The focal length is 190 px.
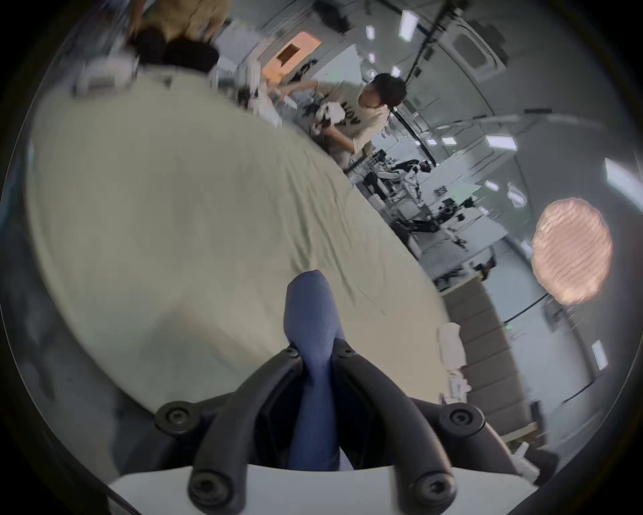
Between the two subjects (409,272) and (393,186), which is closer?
(409,272)

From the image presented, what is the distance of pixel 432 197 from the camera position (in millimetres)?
5097

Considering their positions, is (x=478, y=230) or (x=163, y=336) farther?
(x=478, y=230)

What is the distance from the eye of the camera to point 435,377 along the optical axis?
0.515 m

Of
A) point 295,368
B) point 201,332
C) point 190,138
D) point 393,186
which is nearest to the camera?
point 295,368

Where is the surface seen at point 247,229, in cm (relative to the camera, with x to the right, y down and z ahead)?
(-11.9, -4.7, 29.0)

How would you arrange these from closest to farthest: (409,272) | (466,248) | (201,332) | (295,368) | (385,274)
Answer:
(295,368), (201,332), (385,274), (409,272), (466,248)

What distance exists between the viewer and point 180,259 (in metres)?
0.186

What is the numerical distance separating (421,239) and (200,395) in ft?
14.914

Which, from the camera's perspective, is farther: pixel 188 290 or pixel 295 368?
pixel 188 290

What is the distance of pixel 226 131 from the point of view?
1.252ft

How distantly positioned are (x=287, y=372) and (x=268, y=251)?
0.244m

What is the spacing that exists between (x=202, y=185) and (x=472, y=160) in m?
7.057

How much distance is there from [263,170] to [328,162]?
58.4 centimetres

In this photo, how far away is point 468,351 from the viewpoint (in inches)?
33.08

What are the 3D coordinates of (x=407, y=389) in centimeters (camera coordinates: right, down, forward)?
(21.3, 32.5, 36.7)

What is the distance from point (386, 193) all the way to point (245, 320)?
423.5 centimetres

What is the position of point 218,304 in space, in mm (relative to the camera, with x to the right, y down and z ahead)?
(-122, 55, 198)

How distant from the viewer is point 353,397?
0.062 meters

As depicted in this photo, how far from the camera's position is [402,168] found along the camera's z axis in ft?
12.034

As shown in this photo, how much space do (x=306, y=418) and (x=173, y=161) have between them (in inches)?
14.72

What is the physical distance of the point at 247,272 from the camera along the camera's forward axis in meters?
0.251

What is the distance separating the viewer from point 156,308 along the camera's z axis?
0.142 m
